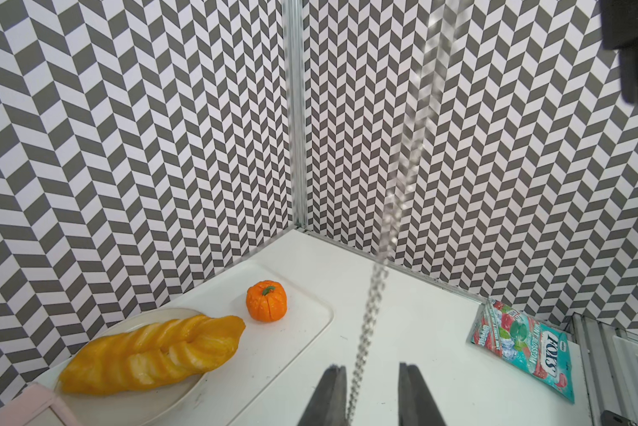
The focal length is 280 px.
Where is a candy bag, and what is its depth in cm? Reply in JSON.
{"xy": [523, 350], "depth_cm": 49.1}
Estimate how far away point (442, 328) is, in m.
0.535
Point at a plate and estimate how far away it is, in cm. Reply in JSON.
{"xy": [153, 410], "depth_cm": 38.5}
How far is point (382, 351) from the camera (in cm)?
48.3
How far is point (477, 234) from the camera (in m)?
0.600
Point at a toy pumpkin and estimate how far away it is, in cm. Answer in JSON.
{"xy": [265, 300], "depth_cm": 50.0}
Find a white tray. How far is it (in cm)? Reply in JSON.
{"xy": [309, 337], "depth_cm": 49.9}
